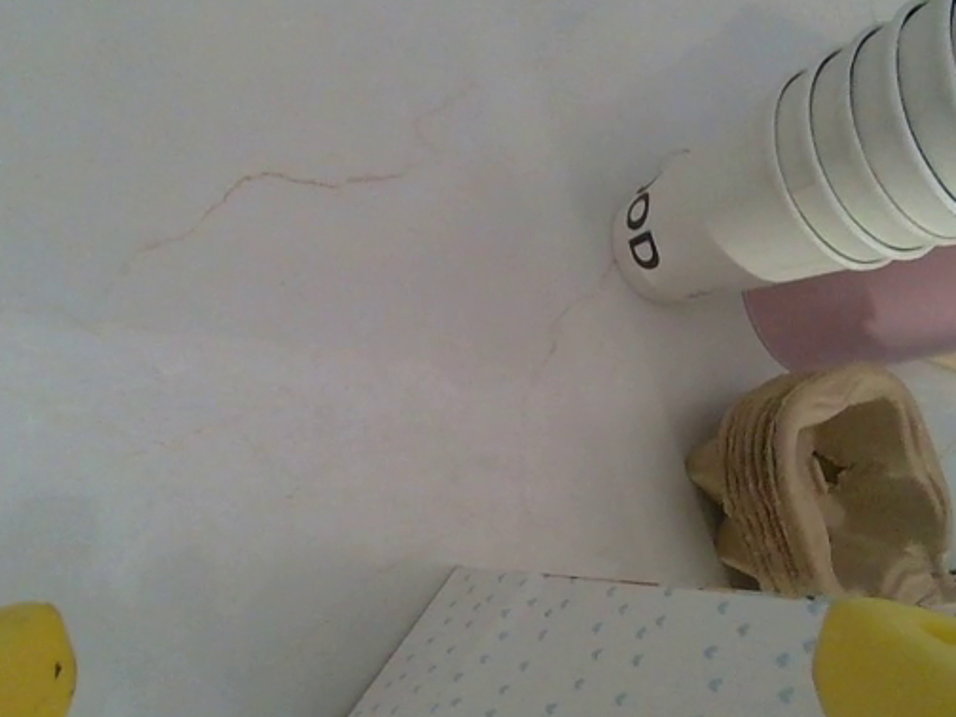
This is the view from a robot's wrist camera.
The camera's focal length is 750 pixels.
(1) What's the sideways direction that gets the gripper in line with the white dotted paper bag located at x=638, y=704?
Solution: Right
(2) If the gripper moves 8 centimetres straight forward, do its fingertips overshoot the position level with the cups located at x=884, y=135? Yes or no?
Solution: No
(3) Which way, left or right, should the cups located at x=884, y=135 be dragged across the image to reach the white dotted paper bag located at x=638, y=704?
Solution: Left
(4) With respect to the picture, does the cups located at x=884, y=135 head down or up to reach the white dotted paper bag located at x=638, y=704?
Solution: Down
